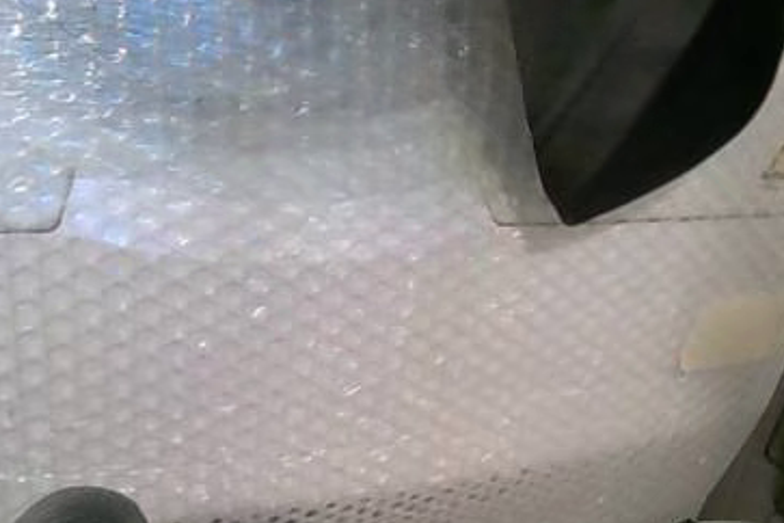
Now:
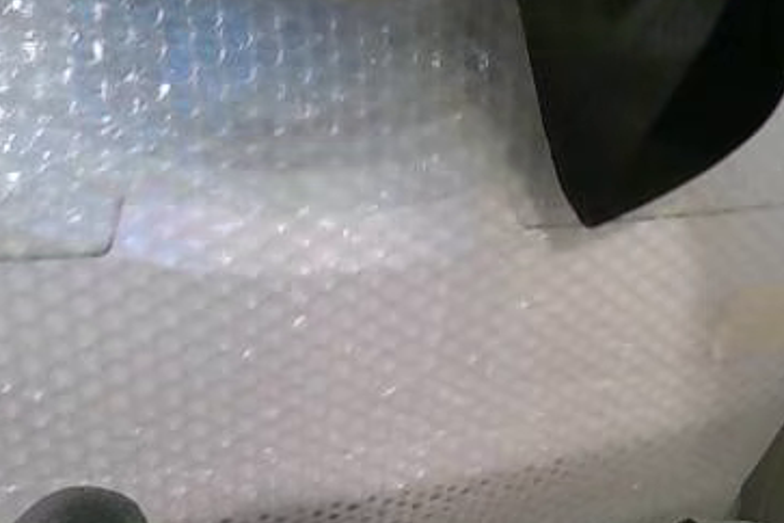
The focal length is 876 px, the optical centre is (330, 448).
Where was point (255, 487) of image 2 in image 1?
[208, 488]
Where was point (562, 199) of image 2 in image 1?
[540, 195]
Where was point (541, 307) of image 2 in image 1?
[511, 309]
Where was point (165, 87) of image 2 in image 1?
[122, 51]
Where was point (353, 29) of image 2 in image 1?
[328, 2]
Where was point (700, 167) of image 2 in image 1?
[680, 167]
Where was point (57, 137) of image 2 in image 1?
[2, 99]
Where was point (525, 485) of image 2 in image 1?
[490, 495]
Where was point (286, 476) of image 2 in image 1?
[241, 478]
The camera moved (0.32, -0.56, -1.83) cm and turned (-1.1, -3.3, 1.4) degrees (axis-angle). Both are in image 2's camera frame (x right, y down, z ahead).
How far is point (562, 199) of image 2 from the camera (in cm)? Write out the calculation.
In image 1: (540, 195)
Lens distortion: small
Corrected for the turn = (540, 195) rotated by (1.1, 3.3, -1.4) degrees = (589, 167)
Parallax in y = 167 - 199 = -32 px
Pixels from centre = 167 - 448 = -281 px
Depth = (focal length * move down - pixels from centre * move ahead) / parallax = (876 * (-0.56) - (-281) * (-1.83)) / (-32) = (-490.56 - 514.23) / (-32) = -1004.79 / (-32) = 31.4 cm
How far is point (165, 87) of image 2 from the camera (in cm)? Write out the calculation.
In image 1: (122, 51)
Lens distortion: small
Corrected for the turn = (122, 51) rotated by (1.1, 3.3, -1.4) degrees = (163, 40)
Parallax in y = 40 - 87 = -47 px
Pixels from centre = 40 - 448 = -408 px
Depth = (focal length * move down - pixels from centre * move ahead) / parallax = (876 * (-0.56) - (-408) * (-1.83)) / (-47) = (-490.56 - 746.64) / (-47) = -1237.2 / (-47) = 26.3 cm
